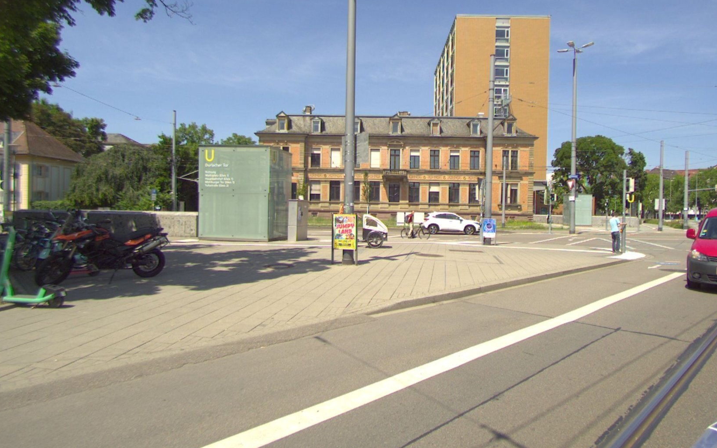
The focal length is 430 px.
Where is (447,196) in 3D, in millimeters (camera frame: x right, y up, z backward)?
(11505, 3388, -55693)

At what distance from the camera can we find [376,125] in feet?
188

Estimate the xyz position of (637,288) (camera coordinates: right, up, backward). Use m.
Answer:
(5.78, -1.28, -8.81)

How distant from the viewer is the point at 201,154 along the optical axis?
64.6 feet

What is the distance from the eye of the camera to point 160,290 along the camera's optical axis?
7.49 metres

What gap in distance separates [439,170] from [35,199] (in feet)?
163

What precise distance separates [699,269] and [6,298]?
1235cm

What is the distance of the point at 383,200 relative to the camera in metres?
56.2

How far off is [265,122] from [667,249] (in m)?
50.2

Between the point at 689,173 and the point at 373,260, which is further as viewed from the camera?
the point at 689,173

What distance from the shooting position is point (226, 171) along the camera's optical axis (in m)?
19.5

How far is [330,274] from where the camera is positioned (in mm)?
9303

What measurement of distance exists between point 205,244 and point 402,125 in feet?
145

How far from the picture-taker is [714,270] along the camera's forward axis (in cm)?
858

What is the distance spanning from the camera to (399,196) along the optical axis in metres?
56.4

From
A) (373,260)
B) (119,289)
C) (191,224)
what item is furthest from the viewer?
(191,224)

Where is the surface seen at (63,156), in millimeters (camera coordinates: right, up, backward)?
(-38808, 8605, -58386)

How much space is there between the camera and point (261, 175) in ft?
62.8

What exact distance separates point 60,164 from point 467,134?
53.2 metres

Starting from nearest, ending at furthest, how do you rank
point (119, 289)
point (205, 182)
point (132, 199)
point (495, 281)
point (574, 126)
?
point (119, 289), point (495, 281), point (205, 182), point (574, 126), point (132, 199)

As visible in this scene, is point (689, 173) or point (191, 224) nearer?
point (191, 224)

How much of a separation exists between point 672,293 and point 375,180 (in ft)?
160

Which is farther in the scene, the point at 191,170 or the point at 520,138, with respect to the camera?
the point at 520,138
